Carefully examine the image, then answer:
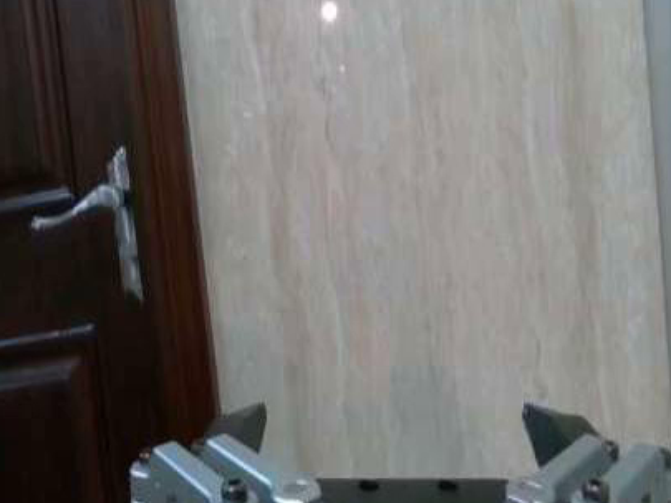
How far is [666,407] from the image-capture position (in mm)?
590

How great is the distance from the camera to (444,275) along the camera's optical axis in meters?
0.600

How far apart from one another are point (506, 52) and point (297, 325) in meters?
0.330

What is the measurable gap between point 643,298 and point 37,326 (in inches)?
30.36

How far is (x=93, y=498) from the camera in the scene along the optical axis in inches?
29.55

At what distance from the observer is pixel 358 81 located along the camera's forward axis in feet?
1.952

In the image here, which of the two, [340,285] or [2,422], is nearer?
[340,285]

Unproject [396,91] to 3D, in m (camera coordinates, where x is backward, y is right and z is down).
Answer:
(-0.593, 0.071, -0.136)

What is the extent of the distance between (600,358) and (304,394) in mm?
342

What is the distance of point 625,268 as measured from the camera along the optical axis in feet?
1.925

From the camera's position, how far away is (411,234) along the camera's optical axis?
600mm

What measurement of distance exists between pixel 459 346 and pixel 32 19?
24.99 inches

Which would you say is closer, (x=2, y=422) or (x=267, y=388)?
(x=267, y=388)

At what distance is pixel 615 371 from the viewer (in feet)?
1.943

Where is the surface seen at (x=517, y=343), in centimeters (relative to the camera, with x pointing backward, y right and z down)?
(-59.8, 21.1, 7.8)

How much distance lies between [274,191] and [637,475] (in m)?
0.501

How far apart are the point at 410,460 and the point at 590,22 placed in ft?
1.399

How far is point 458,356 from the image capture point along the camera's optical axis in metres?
0.604

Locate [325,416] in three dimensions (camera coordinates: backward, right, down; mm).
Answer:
(-617, -9, 141)

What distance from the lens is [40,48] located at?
2.364ft

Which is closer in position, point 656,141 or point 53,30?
point 656,141
